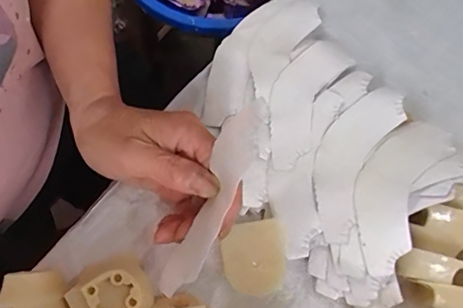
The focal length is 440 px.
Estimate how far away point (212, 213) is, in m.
0.218
